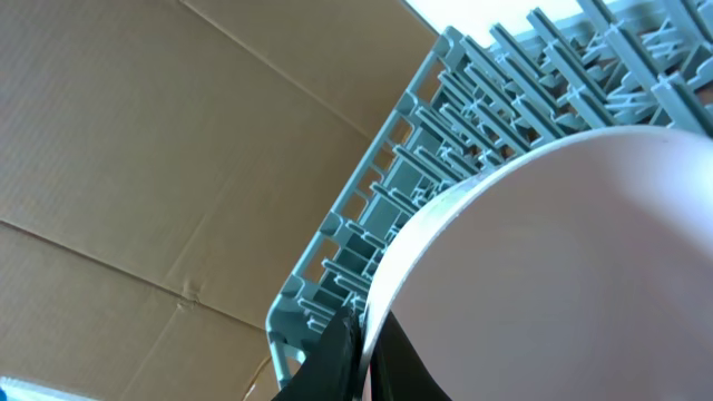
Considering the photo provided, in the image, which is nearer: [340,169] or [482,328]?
[482,328]

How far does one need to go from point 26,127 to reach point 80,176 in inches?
3.25

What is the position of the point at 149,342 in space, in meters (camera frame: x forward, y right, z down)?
(0.557, -0.325, 0.219)

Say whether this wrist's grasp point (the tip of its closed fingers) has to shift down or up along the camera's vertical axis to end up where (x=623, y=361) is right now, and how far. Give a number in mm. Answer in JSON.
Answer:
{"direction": "down", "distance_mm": 23}

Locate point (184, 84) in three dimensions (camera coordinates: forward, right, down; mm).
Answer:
(513, -250, -167)

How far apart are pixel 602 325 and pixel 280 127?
0.515 metres

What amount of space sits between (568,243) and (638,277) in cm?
2.7

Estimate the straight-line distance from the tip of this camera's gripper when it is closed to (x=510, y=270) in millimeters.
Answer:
58

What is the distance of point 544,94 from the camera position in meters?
0.355

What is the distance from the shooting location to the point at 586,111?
24.3cm

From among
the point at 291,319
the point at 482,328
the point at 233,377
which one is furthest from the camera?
the point at 233,377

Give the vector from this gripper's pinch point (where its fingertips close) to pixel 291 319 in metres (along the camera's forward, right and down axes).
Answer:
(0.363, -0.085, 0.115)

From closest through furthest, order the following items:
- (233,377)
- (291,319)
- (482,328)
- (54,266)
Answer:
(482,328) < (291,319) < (54,266) < (233,377)

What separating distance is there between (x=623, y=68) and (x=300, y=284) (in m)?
0.409

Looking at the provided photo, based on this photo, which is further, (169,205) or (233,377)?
(233,377)

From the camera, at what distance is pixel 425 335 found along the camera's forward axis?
0.390 feet

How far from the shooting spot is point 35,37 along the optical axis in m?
0.450

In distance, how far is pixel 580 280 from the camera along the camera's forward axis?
122 millimetres

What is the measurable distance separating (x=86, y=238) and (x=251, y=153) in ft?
0.845

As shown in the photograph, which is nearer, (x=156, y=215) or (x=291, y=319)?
(x=291, y=319)

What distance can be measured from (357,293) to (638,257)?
369 millimetres

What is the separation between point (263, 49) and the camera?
0.540 metres

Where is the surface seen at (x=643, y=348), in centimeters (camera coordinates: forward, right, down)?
(12.5, 10.0, 5.1)

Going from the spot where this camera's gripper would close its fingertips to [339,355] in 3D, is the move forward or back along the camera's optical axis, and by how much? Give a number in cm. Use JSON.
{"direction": "back", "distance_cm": 2.7}

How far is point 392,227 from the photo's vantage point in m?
0.483

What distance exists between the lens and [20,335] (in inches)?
19.51

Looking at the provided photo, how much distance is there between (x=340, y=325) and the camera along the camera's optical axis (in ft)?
0.265
